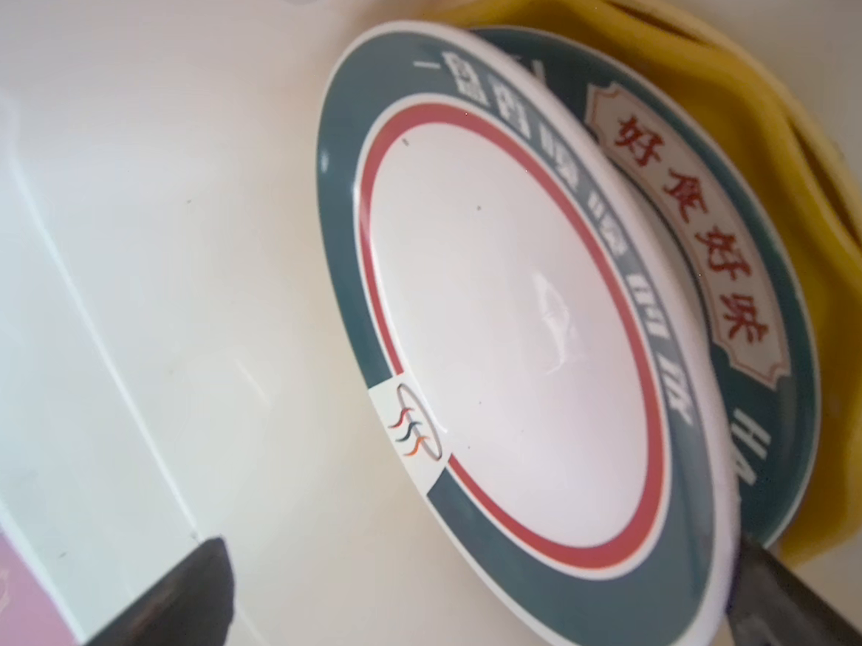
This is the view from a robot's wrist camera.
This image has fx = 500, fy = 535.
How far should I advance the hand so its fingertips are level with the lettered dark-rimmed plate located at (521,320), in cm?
Roughly 5.9 cm

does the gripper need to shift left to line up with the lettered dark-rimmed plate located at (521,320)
Nope

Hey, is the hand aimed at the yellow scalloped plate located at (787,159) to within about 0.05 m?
Nope

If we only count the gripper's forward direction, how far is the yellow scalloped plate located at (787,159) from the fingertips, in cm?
Roughly 3.7 cm

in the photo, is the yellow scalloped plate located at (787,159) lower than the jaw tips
Nope

